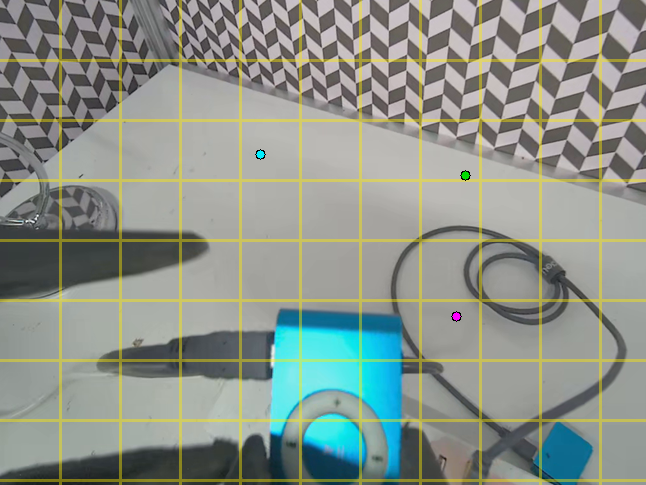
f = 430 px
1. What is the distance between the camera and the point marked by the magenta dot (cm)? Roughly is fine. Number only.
43
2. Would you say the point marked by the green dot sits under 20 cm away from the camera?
no
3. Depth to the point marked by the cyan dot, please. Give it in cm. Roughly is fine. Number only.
58
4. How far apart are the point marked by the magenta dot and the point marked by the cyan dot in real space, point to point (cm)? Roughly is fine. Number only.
32
